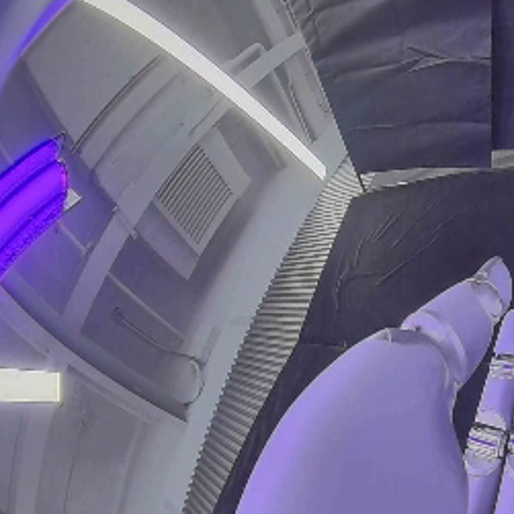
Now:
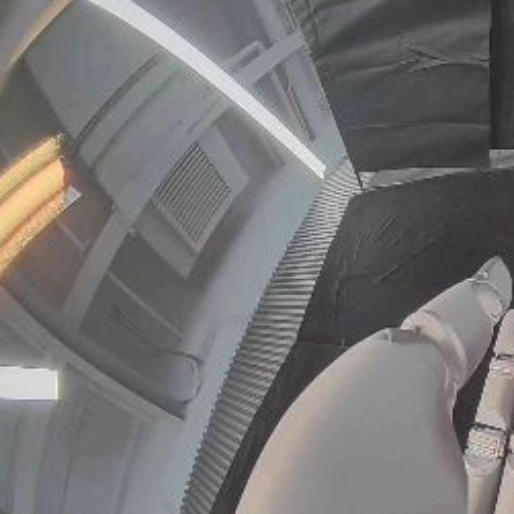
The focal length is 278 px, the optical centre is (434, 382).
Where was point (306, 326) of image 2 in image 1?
[307, 327]
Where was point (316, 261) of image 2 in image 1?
[318, 261]
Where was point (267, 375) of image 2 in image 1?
[269, 377]
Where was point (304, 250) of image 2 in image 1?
[305, 251]
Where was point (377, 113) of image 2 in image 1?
[378, 114]
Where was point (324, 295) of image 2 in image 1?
[326, 296]
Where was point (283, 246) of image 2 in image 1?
[285, 248]
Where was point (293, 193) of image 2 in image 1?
[295, 194]
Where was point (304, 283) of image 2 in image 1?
[305, 284]
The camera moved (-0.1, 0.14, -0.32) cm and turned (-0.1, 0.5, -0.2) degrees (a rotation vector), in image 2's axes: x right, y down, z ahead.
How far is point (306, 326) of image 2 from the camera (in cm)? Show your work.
In image 1: (307, 327)
Lens distortion: too large to triangulate
Depth by eye ≈ 109.5 cm
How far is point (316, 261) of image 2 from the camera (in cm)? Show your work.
In image 1: (318, 261)
Lens distortion: too large to triangulate
Depth by eye ≈ 131.9 cm
